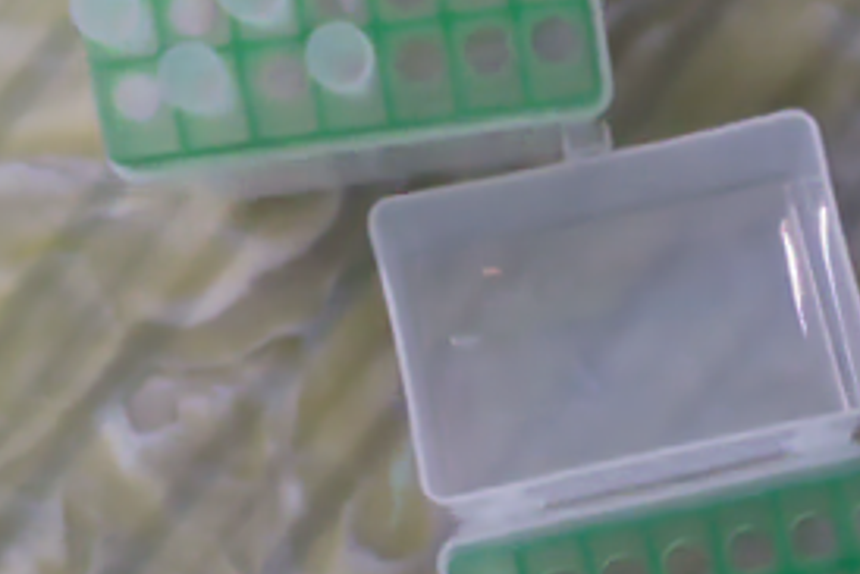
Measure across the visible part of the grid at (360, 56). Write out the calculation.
True span ~ 12.1 cm
Opposite edges: (89, 56), (604, 56)
Apparent span = 604 - 89 = 515 px
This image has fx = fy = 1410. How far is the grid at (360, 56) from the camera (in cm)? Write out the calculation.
Depth = focal length * true span / apparent span = 1410 * 12.1 / 515 = 33.1 cm
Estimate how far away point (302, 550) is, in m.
0.490
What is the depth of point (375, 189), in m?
0.476
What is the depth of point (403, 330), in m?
0.392
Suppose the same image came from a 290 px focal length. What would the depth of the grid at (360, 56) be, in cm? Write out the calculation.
Depth = focal length * true span / apparent span = 290 * 12.1 / 515 = 6.8 cm
